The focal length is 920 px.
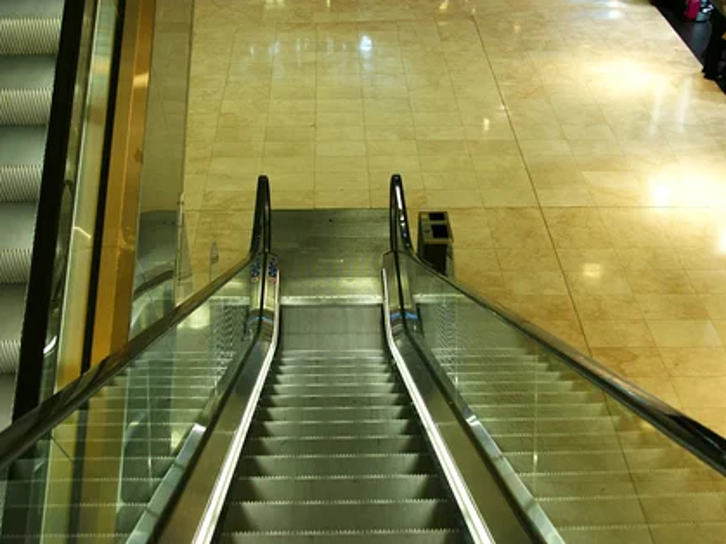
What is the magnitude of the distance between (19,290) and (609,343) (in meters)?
5.56

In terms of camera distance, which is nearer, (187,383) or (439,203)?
(187,383)

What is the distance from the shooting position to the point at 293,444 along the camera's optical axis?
4910mm

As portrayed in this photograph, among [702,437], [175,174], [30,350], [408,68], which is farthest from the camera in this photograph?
[408,68]

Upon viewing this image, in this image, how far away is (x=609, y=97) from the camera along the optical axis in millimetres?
12120

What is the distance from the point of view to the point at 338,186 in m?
10.3

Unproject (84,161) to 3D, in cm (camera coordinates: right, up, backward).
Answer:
(-124, 49, -402)

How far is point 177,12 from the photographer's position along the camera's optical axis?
646 cm

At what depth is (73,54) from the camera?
3.51 m

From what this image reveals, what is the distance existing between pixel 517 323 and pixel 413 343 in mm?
3059

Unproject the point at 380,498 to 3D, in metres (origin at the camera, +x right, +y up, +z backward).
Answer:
(0.08, -1.02, -4.16)

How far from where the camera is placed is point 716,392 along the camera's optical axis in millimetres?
7458

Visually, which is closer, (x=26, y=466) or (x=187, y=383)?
(x=26, y=466)

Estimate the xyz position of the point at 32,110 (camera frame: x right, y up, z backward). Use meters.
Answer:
(-1.53, 0.75, -4.17)

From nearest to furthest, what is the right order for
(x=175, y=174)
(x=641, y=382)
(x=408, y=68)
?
(x=175, y=174) < (x=641, y=382) < (x=408, y=68)

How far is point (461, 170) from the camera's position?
1054 centimetres

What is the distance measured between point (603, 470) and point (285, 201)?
7351mm

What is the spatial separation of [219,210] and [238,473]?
229 inches

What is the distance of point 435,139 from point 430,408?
21.3 feet

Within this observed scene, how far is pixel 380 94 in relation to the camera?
39.8ft

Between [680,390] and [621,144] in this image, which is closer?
[680,390]

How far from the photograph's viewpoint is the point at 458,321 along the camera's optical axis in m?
5.41

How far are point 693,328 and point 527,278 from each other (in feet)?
5.05
